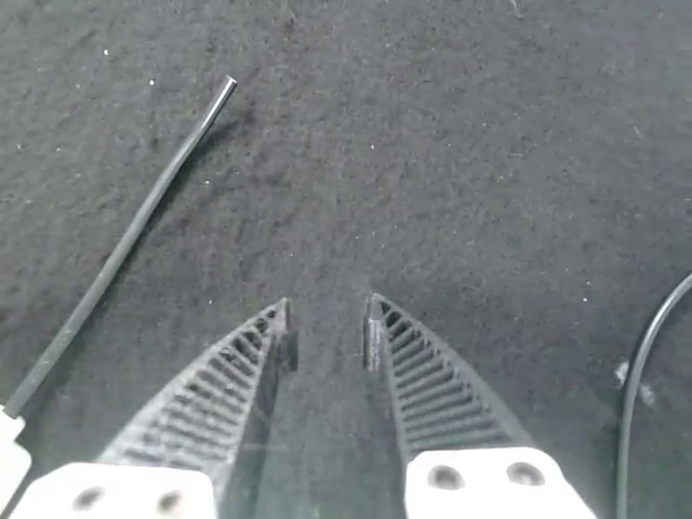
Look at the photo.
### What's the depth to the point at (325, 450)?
152 mm

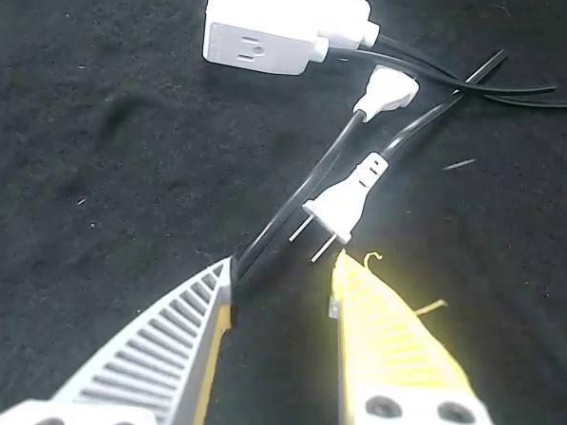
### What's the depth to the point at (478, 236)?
199 mm

